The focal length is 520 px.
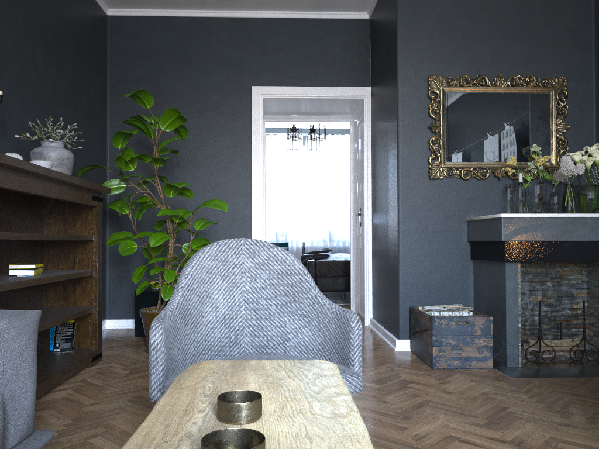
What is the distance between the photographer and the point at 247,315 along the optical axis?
1.80m

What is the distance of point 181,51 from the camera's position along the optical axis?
4926 mm

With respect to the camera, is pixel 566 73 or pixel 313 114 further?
pixel 313 114

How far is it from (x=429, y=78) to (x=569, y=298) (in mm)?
1919

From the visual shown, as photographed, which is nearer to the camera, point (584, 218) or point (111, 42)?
point (584, 218)

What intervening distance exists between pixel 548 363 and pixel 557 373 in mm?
261

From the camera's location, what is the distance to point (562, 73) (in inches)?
153

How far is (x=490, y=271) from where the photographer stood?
353cm

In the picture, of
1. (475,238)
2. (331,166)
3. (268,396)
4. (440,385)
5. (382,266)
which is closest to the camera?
(268,396)

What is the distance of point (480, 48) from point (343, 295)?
394cm

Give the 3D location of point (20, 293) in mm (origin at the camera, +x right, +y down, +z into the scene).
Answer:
(-1703, 369, 3169)

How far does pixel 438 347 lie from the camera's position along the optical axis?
322 centimetres

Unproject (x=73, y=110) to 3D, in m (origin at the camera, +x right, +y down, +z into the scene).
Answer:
(-1.79, -0.97, 4.11)

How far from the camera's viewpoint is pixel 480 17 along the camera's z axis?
153 inches

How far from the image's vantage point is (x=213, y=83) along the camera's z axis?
16.2 ft

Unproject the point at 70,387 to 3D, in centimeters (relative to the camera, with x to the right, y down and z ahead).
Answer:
(-126, 85, 284)

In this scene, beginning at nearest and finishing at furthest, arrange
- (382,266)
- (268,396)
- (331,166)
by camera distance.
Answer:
(268,396) → (382,266) → (331,166)

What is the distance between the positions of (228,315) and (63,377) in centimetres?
162

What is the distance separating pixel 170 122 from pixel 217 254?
2.25m

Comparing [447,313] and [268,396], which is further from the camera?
[447,313]

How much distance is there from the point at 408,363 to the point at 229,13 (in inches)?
142

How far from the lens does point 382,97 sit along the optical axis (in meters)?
4.39

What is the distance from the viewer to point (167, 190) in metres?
3.79
